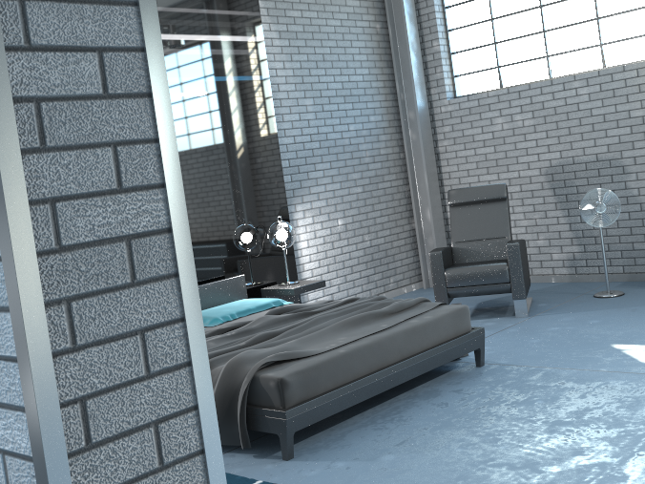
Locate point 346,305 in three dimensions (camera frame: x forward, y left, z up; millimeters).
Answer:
(5896, -166, -434)

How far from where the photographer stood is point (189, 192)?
691 cm

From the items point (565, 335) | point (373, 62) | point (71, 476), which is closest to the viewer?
point (71, 476)

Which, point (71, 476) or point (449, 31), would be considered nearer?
point (71, 476)

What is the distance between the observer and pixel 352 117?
8.74m

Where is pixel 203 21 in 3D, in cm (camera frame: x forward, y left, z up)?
(710, 101, 188)

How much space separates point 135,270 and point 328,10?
7.66 m

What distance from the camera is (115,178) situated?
4.14 feet

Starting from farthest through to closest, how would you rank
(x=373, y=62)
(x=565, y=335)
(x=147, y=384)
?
(x=373, y=62) > (x=565, y=335) > (x=147, y=384)

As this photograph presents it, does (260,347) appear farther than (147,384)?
Yes

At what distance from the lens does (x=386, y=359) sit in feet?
16.4

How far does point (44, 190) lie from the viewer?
1171 millimetres

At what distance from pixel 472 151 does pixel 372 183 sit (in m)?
1.12

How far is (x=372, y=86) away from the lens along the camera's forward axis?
355 inches

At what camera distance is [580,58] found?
8.33 metres

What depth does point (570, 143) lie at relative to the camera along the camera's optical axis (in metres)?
8.32

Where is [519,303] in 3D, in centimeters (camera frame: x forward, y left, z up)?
(714, -163, -50)

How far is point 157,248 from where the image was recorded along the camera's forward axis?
131 centimetres

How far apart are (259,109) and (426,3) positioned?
269 centimetres

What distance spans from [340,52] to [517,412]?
16.4ft

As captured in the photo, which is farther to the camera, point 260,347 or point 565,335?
point 565,335

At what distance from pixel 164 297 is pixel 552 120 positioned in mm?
7620

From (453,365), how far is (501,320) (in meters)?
1.43
